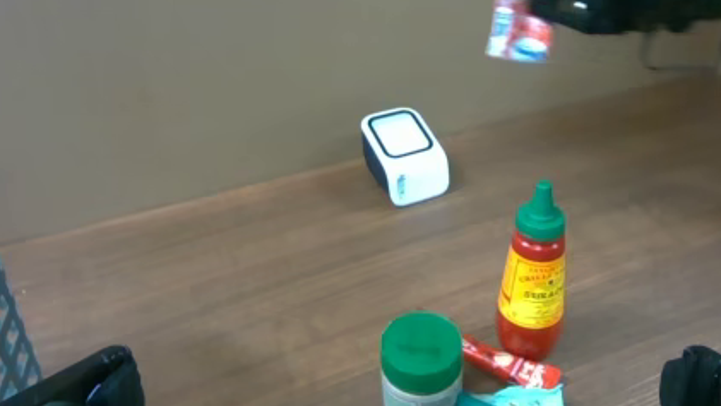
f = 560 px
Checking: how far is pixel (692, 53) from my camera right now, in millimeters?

Measured from the camera, pixel (692, 53) is 1000 millimeters away.

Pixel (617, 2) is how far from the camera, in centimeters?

The depth of pixel (617, 2) is 42.5 centimeters.

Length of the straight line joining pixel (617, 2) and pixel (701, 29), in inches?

From pixel (617, 2) to pixel (701, 29) it is 28.5 inches.

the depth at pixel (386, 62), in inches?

The depth of pixel (386, 62) is 31.2 inches.

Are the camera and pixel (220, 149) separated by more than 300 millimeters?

yes

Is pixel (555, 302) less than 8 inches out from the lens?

no

